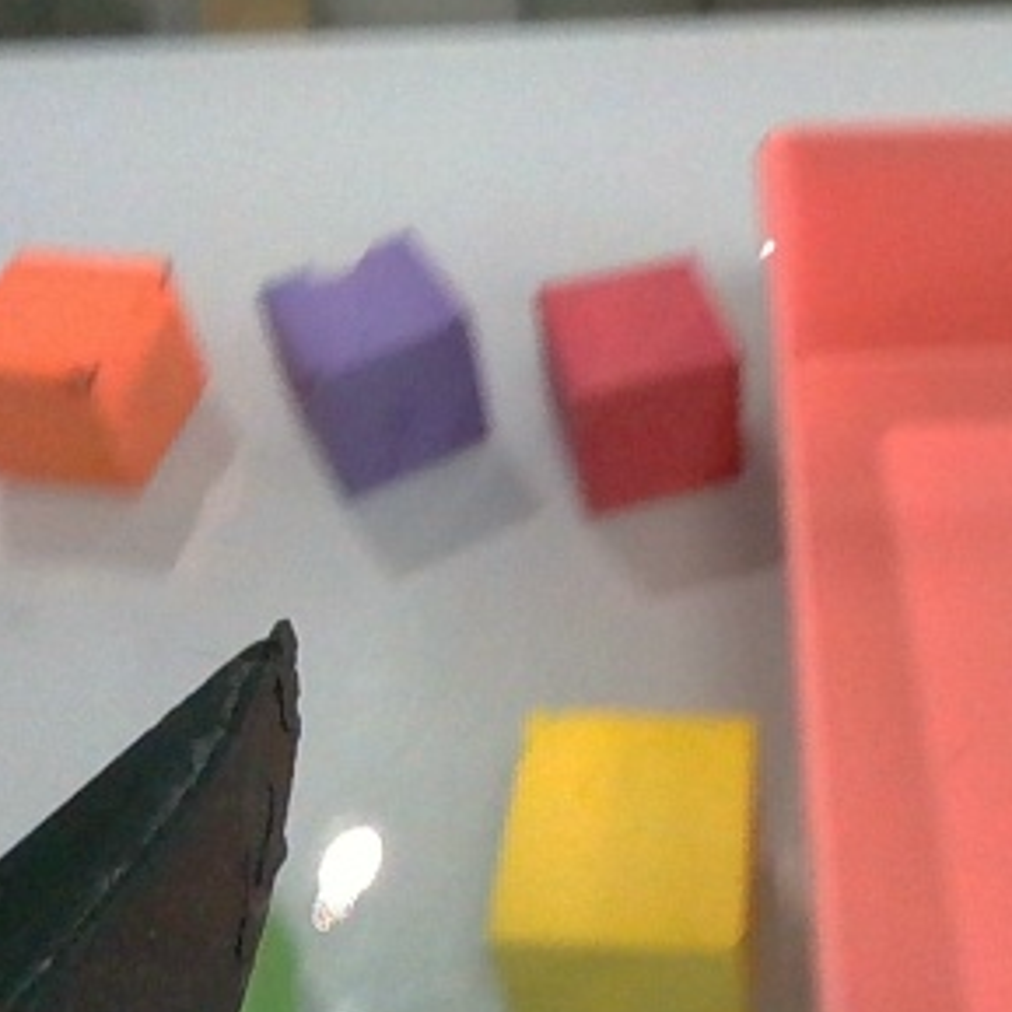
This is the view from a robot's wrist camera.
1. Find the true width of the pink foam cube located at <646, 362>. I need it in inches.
2.4 inches
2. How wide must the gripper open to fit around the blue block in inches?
2.5 inches
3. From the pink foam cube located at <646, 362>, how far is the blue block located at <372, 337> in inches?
3.8 inches
